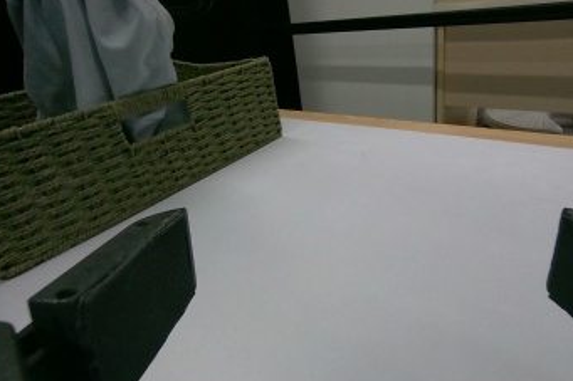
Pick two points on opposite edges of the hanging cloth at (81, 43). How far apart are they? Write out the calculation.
Actual size ~ 15.6 cm
Endpoints: (24, 57), (173, 23)
Size in pixels = sqrt((173 - 24)**2 + (57 - 23)**2) = 153 px
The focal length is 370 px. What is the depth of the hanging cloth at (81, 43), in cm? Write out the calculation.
Distance from the camera = focal length * actual size / size in pixels = 370 * 15.6 / 153 = 37.7 cm
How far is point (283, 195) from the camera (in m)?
0.402
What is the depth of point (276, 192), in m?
0.412
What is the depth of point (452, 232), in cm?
30.9
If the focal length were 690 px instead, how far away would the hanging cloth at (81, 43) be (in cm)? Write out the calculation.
Distance from the camera = focal length * actual size / size in pixels = 690 * 15.6 / 153 = 70.4 cm
